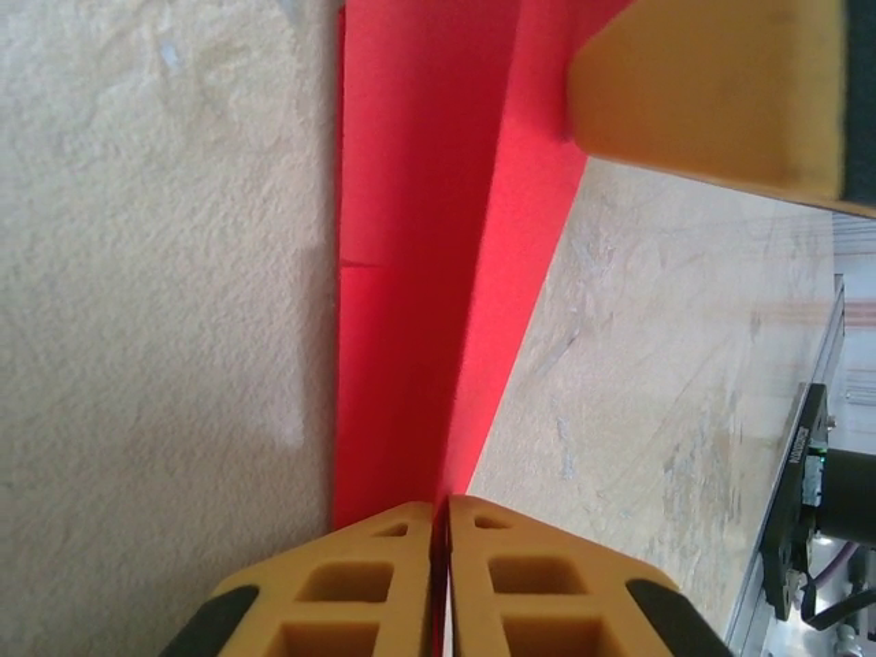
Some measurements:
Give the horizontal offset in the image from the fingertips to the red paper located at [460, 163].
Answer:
Roughly 0.004 m to the right for the red paper.
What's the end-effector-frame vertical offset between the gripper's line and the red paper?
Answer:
It's 0.057 m up.
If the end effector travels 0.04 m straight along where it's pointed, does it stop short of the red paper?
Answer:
No
